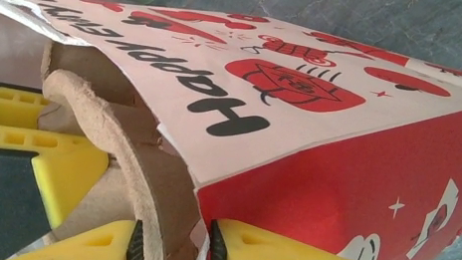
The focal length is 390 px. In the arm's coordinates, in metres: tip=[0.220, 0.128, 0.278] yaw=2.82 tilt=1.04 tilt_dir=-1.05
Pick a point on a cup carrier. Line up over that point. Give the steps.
Cup carrier: at (102, 143)
Where the gripper would land: right of the image
Offset right in the image ~ -0.037 m
Offset up in the image ~ 0.022 m
Image right, in the arm's axes = (cos(yaw), sin(yaw)) = (cos(2.82), sin(2.82)) = (-0.949, 0.316)
Image up, in the arm's axes = (-sin(yaw), cos(yaw)) = (-0.316, -0.949)
Move = offset right * image right + offset up * image up = -0.037 * (-0.949, 0.316) + 0.022 * (-0.316, -0.949) = (0.028, -0.033) m
Target = tip + move = (0.220, 0.128) + (0.028, -0.033) = (0.248, 0.095) m
Length of the move = sqrt(0.028**2 + (-0.033)**2) = 0.043 m
Lined up before the move (within 0.02 m)? 0.043 >= 0.02, so no
